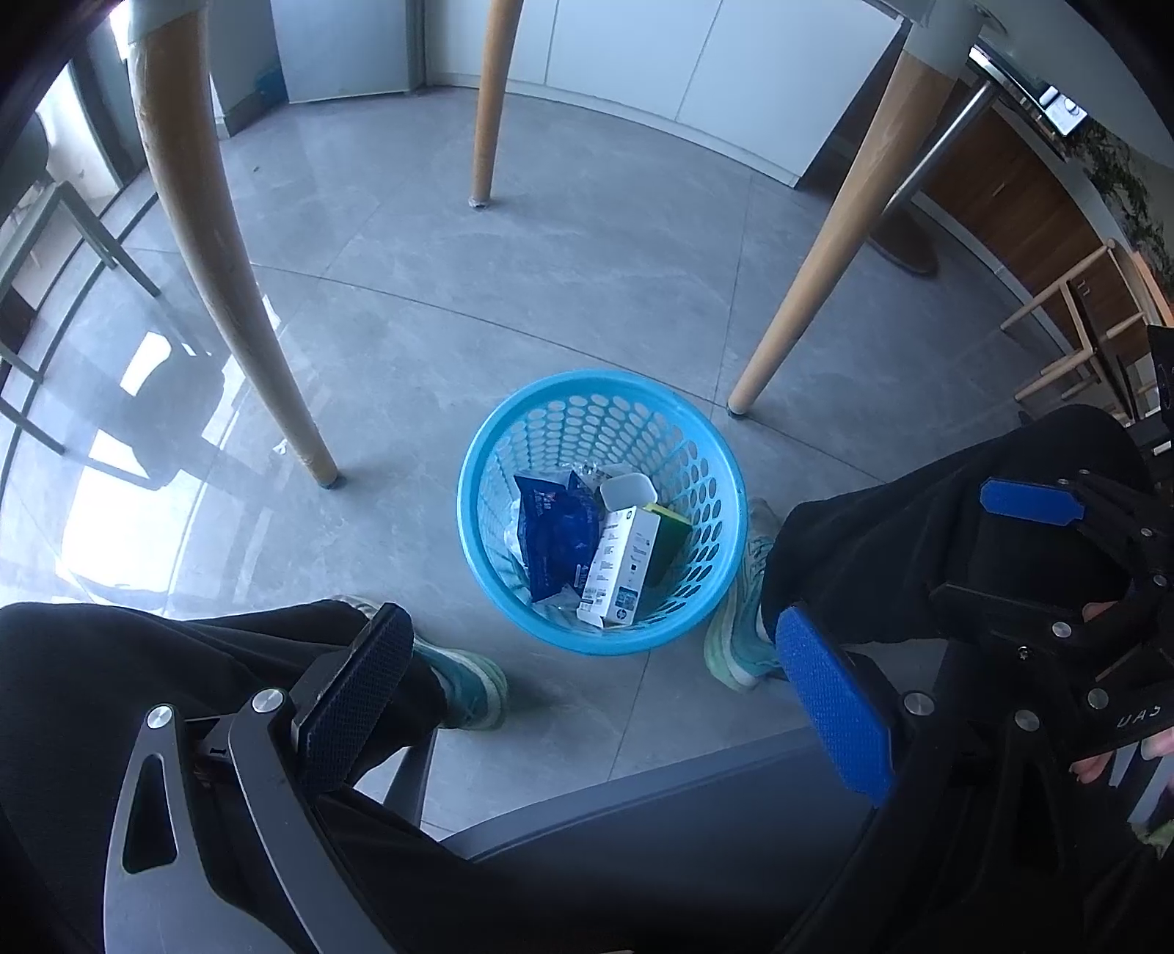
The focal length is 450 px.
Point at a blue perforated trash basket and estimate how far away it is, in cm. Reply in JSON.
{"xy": [514, 441], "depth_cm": 46.0}
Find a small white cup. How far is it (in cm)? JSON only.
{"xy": [626, 494], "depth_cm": 54.7}
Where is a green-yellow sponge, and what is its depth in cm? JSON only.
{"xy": [672, 540], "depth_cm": 50.7}
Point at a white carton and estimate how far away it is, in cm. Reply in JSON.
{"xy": [621, 566], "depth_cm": 43.9}
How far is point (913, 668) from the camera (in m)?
0.659
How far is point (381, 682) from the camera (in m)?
0.090
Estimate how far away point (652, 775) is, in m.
0.190
